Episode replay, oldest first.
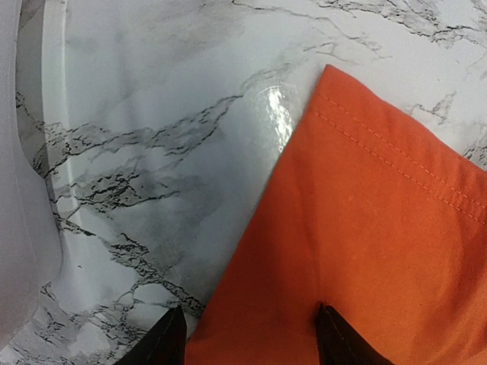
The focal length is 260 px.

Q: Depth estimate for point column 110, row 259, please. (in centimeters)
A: 9.6
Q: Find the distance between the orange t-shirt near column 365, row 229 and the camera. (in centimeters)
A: 8.9
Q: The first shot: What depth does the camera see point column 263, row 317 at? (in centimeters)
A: 9.5
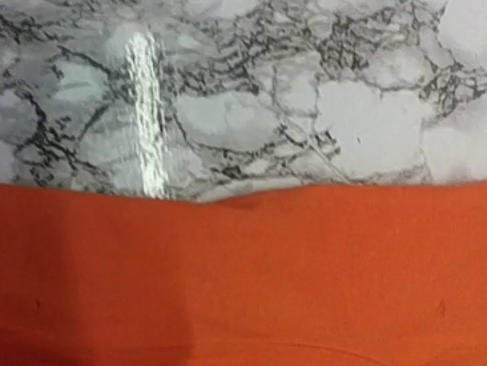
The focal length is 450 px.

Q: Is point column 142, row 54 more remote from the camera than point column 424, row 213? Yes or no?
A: No
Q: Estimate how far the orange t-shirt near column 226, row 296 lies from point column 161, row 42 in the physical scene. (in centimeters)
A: 9.7
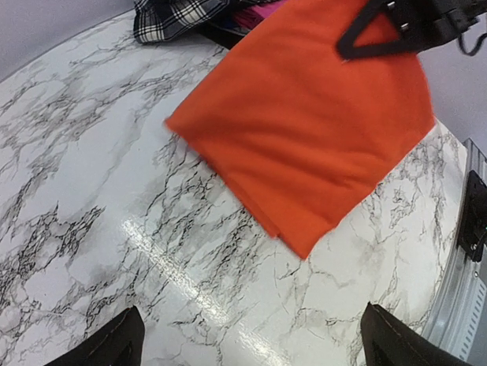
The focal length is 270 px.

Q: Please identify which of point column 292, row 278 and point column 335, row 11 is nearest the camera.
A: point column 335, row 11
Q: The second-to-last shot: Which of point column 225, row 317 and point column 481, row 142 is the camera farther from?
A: point column 481, row 142
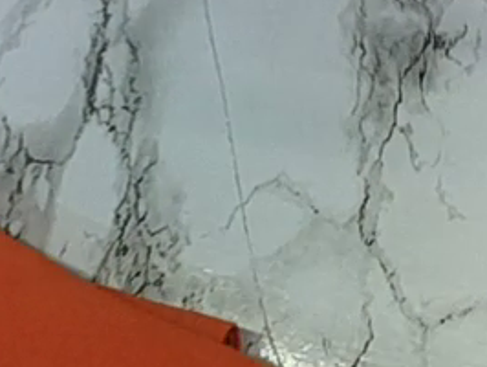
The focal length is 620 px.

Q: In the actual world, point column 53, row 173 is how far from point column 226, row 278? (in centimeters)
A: 7.6
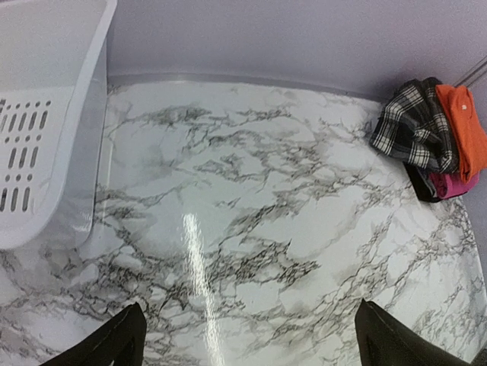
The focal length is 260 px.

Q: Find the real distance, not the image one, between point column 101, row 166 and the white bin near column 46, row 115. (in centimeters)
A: 12.0
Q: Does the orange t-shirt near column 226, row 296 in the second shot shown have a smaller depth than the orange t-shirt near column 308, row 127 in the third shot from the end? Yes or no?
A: Yes
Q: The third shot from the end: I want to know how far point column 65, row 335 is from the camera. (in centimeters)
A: 18.4
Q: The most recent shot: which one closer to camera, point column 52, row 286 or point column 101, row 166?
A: point column 52, row 286
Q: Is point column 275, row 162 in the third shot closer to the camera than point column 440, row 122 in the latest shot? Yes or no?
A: Yes
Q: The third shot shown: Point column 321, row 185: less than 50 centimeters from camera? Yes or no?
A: Yes
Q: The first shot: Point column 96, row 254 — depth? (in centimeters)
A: 9.6
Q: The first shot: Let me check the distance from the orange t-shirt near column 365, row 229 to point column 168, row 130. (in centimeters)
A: 8.2
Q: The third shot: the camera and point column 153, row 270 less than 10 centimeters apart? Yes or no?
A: No
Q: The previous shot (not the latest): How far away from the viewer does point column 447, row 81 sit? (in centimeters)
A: 18.7
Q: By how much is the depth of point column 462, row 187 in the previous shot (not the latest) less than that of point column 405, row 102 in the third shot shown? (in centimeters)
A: 3.7
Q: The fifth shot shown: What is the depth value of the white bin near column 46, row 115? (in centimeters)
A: 27.3
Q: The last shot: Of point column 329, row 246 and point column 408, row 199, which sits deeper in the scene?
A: point column 408, row 199
